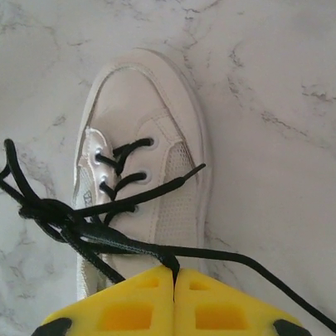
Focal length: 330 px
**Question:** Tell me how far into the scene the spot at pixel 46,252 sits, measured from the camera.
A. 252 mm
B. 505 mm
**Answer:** A

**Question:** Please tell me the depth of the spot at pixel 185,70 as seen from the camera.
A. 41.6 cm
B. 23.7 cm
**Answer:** B

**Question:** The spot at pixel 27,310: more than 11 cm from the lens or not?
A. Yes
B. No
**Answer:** A

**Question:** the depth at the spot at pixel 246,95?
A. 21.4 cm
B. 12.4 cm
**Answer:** A

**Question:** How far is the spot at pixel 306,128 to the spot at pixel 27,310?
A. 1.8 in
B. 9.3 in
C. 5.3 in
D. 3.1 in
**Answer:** B

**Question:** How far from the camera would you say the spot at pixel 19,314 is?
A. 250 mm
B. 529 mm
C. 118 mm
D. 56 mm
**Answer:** A

